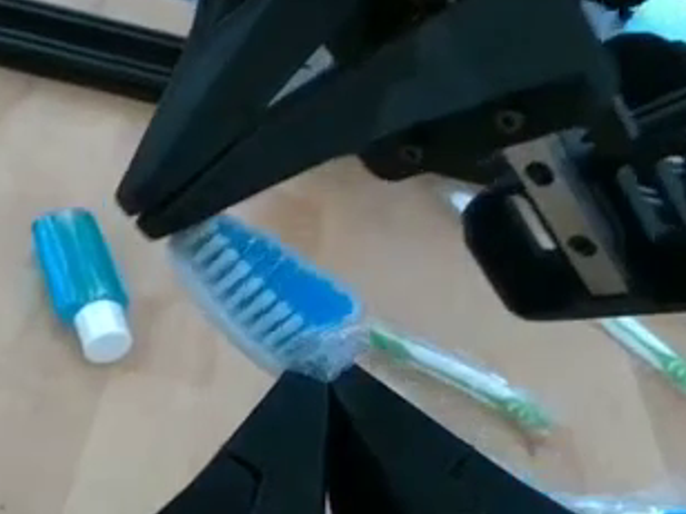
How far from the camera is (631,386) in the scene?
0.422 meters

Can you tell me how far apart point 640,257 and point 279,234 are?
283mm

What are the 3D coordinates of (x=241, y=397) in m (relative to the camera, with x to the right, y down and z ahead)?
(-0.048, 0.066, 0.336)

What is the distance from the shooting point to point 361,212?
471 mm

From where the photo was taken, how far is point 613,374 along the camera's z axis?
424 millimetres

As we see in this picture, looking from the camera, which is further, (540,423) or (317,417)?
(540,423)

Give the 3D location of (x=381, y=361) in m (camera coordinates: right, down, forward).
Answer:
(0.019, 0.054, 0.380)

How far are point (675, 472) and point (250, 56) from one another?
36.0cm

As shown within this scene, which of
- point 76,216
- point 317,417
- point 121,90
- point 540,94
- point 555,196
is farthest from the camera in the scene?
point 121,90

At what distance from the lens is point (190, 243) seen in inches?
4.17

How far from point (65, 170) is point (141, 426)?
0.187m

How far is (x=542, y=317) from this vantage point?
187 millimetres

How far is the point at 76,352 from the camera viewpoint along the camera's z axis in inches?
12.83

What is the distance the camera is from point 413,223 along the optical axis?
1.570 ft

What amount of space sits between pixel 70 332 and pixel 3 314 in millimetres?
33

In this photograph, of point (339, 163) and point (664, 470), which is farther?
point (339, 163)

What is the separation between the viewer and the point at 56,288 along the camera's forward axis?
0.334m

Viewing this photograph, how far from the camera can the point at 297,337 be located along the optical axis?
0.103 m

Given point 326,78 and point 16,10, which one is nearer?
point 326,78

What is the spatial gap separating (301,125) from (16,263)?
0.298 m

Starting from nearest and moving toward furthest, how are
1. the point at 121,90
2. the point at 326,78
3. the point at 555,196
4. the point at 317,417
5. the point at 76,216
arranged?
the point at 317,417 → the point at 326,78 → the point at 555,196 → the point at 76,216 → the point at 121,90

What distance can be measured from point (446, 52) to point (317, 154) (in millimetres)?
30

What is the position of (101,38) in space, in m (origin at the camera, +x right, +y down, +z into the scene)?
(-0.180, -0.162, 0.518)
